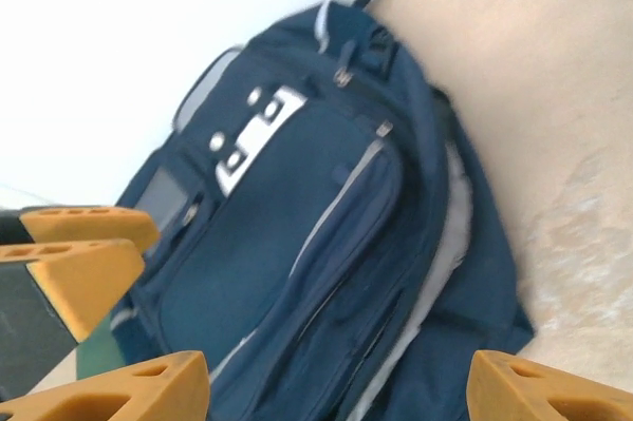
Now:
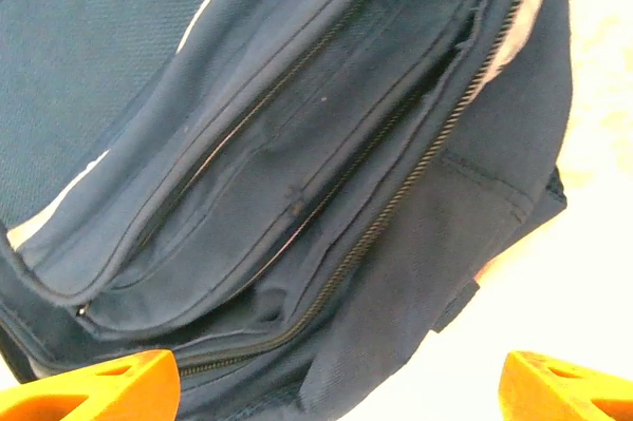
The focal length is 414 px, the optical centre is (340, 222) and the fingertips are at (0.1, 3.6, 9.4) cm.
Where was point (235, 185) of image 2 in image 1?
[321, 341]
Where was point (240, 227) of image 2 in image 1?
[324, 367]
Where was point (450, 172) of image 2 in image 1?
[445, 323]
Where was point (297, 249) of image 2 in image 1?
[358, 378]
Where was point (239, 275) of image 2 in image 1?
[329, 400]
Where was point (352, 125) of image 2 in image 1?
[381, 298]
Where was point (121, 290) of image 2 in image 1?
out of view
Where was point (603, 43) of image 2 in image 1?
[537, 230]
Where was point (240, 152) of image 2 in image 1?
[322, 321]
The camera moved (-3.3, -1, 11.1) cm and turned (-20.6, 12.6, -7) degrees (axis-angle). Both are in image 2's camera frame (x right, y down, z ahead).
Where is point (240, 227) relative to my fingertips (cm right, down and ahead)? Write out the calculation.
In image 1: (324, 367)
Lens distortion: too large to triangulate
Depth by eye ≈ 15.0 cm
Right of the camera = (x − centre x) × depth / focal length = (240 − 340) × 15.0 / 414 = -3.6 cm
Down from the camera = (y − centre y) × depth / focal length = (227 − 222) × 15.0 / 414 = 0.2 cm
From the fingertips = (right, down, depth) − fingertips = (-3.6, 0.2, 15.0) − (0.1, 3.6, 9.4) = (-3.7, -3.4, 5.6) cm
Between the fingers? no
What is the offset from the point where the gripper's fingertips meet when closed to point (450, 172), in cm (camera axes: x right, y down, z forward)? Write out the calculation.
In image 1: (445, 323)
Lens distortion: small
With the camera's turn undone = (445, 323) rotated by (20.6, -12.6, 7) degrees = (346, 177)
Disparity in x = 346 − 450 = -104 px
Pixels from centre = 346 − 340 = 6 px
Depth = (focal length × move right − pixels from centre × move ahead) / disparity = (414 × (-3.3) − 6 × 11.1) / (-104) = (-1366.2 − 66.6) / (-104) = -1432.8 / (-104) = 13.8 cm
Right of the camera = (x − centre x) × depth / focal length = (450 − 340) × 13.8 / 414 = 3.7 cm
Down from the camera = (y − centre y) × depth / focal length = (172 − 222) × 13.8 / 414 = -1.7 cm
From the fingertips = (right, down, depth) − fingertips = (3.7, -1.7, 13.8) − (0.1, 3.6, 9.4) = (3.6, -5.3, 4.4) cm
Between the fingers? no
